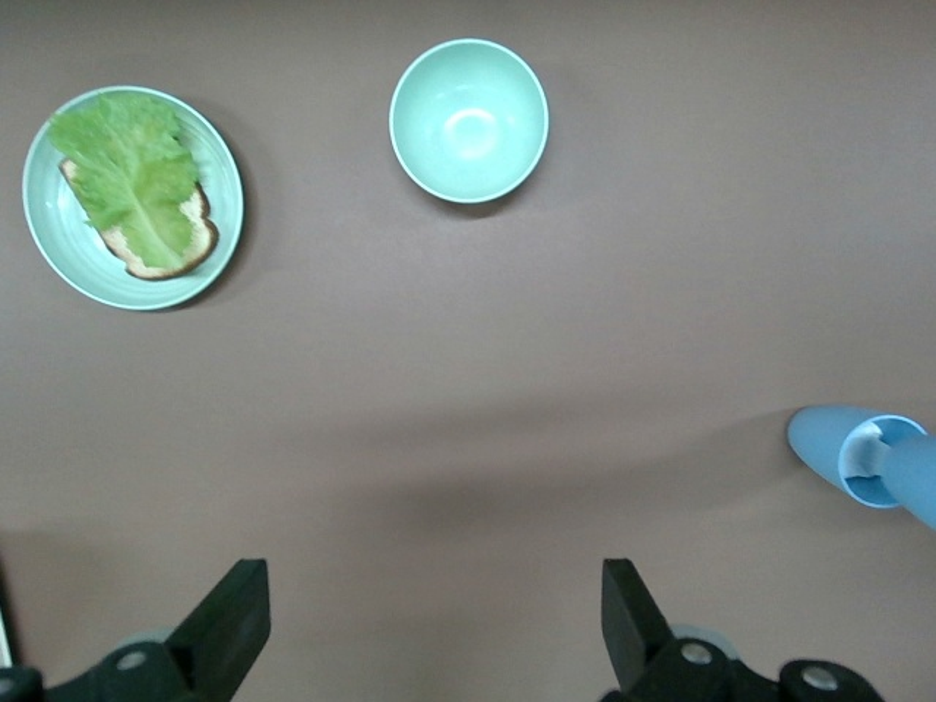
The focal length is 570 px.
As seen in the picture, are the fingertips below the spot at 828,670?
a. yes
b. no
b
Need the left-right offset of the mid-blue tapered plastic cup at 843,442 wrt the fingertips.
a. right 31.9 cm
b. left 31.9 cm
a
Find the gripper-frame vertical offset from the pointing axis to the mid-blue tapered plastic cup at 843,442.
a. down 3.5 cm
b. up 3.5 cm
a
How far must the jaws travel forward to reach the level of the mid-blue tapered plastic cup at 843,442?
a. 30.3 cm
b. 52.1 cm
a
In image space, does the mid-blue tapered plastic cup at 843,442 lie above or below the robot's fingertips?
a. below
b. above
b
